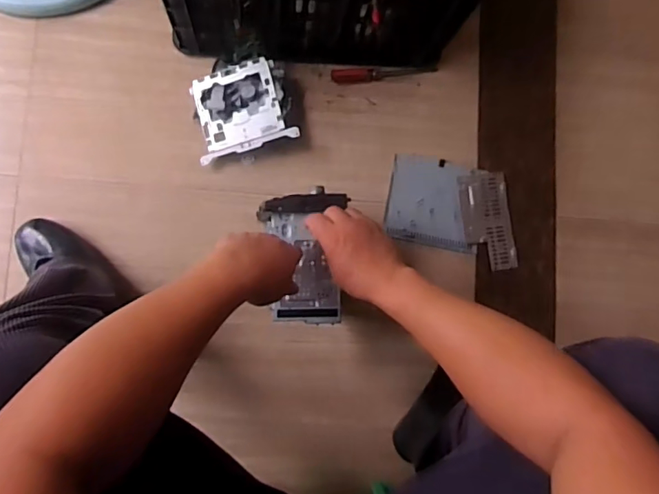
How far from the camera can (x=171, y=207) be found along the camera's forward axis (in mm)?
880

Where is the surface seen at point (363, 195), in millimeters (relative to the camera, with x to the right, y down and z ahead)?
(61, -92, 934)

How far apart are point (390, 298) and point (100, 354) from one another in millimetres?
292

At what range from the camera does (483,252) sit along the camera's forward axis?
0.958 m

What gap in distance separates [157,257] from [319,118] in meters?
0.372

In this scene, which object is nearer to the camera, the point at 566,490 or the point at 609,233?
the point at 566,490

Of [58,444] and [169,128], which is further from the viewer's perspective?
[169,128]

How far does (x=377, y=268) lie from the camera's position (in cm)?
56.5

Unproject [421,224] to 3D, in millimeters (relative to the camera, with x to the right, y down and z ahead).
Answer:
(165, -40, 946)

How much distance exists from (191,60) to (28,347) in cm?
65.0

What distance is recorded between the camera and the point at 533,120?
1.002 meters

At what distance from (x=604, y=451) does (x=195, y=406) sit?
1.918 ft

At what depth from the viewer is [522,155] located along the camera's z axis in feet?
3.236

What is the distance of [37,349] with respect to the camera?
1.390ft

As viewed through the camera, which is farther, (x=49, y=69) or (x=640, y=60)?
(x=640, y=60)

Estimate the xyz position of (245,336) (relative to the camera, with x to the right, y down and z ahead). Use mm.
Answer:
(-135, 144, 837)

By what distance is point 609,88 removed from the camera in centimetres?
105.8

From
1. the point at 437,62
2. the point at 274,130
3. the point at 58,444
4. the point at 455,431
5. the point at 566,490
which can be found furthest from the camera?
the point at 437,62

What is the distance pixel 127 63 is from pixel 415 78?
1.708 ft

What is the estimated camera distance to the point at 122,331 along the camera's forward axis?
37.7 cm

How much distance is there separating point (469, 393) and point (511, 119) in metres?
0.669

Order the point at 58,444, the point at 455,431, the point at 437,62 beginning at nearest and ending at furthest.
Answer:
the point at 58,444, the point at 455,431, the point at 437,62

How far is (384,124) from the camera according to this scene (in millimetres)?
955
